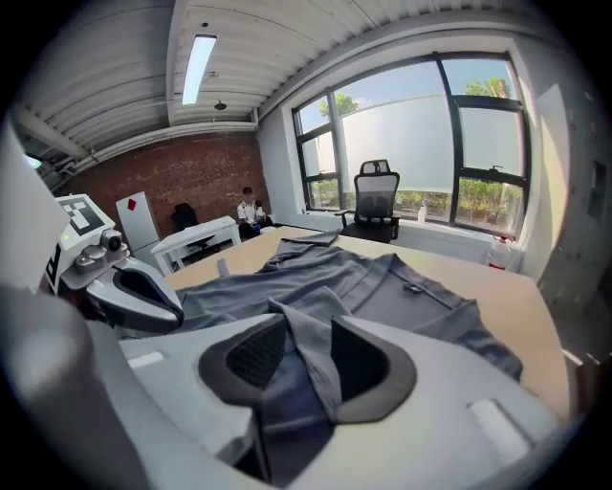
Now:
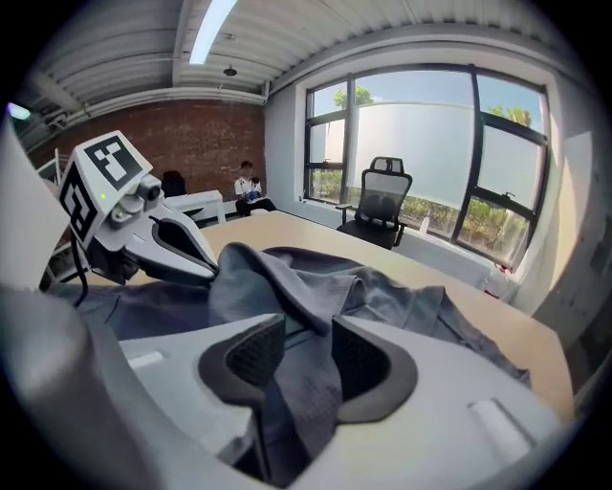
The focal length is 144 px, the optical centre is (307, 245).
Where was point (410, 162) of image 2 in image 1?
[397, 159]
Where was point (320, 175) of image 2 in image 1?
[319, 186]
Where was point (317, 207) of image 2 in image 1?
[319, 216]
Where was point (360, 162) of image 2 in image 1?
[351, 168]
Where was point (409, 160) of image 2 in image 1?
[394, 157]
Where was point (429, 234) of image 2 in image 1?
[428, 222]
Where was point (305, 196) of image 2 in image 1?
[307, 208]
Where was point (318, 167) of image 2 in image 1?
[315, 179]
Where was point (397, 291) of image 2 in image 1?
[363, 261]
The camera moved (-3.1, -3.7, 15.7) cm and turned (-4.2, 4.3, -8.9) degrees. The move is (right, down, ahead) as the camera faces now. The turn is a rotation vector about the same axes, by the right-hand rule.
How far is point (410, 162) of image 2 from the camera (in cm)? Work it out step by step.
In image 1: (397, 159)
Lens distortion: too large to triangulate
Depth by eye ~ 141.9 cm
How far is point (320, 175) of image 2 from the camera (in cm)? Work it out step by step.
In image 1: (319, 186)
Lens distortion: small
Corrected for the turn = (319, 186) rotated by (4.2, -4.3, 8.9) degrees = (318, 176)
Parallax in x = 318 - 320 = -2 px, too small to triangulate
Depth by eye ~ 250.3 cm
